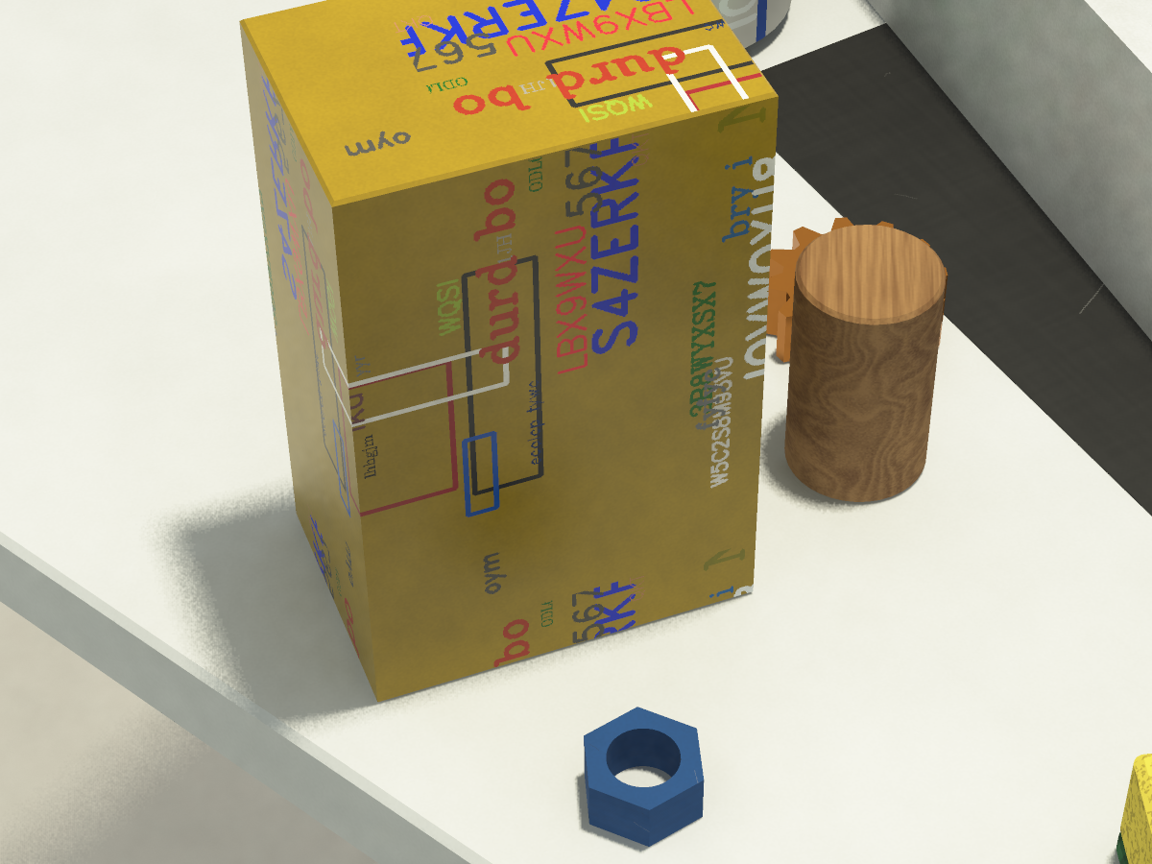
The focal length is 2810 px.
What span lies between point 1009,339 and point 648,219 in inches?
7.43

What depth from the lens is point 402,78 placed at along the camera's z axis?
57.9 cm

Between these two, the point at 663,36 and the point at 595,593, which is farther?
the point at 595,593

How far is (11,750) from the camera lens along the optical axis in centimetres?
181.2

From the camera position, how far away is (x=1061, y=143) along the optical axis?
0.76 m

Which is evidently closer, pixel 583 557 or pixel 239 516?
pixel 583 557

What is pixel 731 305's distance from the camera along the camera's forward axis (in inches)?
24.05

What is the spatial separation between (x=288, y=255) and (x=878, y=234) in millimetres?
152

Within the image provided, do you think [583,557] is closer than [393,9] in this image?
No

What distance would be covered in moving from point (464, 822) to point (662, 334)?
12.0cm

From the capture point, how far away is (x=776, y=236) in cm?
77.5

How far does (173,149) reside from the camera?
805 mm

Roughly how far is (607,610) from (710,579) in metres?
0.03

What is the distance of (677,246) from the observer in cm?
59.3

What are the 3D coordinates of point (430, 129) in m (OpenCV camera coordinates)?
(-0.029, -0.061, 0.567)

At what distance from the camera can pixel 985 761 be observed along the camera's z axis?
64.4cm

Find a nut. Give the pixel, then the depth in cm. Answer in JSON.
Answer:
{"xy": [648, 749], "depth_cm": 63.9}

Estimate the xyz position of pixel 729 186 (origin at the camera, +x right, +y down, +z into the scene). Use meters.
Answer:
(0.032, -0.051, 0.587)

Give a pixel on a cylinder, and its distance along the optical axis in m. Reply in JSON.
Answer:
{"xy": [863, 361], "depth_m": 0.668}
